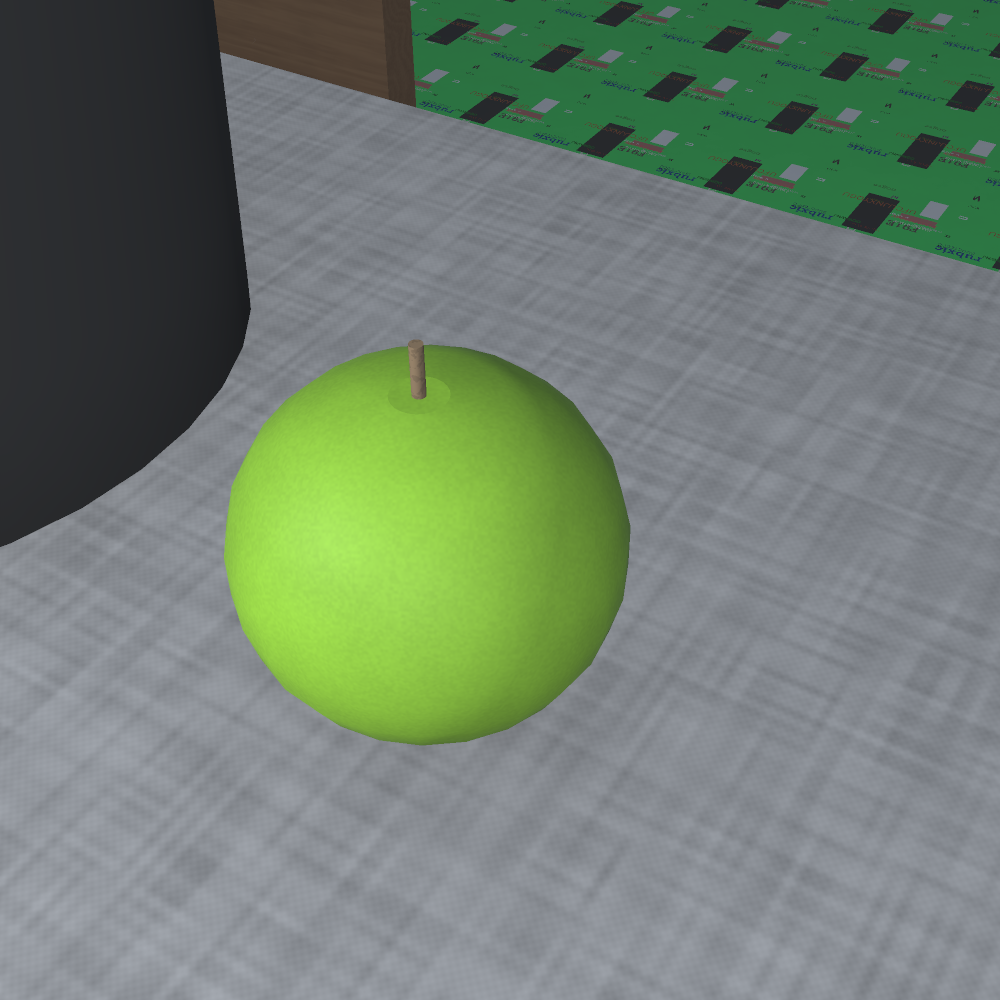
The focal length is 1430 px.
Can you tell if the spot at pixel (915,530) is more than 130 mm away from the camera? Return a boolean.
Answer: true
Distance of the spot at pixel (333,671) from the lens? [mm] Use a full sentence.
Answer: In camera coordinates, the spot at pixel (333,671) has a depth of 230 mm.
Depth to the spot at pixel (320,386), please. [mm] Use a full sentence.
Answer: The spot at pixel (320,386) lies at roughly 244 mm from the camera.
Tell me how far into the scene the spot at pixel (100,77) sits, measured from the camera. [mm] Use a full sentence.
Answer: The depth of the spot at pixel (100,77) is 271 mm.
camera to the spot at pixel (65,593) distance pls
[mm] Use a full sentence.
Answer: From the viewpoint of this photo, the spot at pixel (65,593) is 295 mm away.
